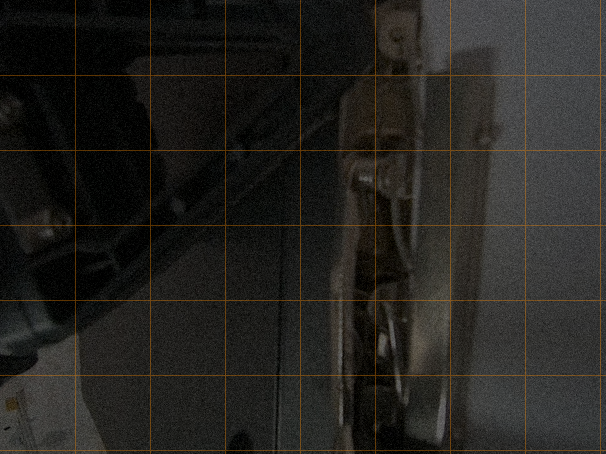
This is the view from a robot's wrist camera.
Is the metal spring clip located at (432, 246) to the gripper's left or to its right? right
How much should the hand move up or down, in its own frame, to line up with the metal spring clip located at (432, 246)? 4.9 cm up
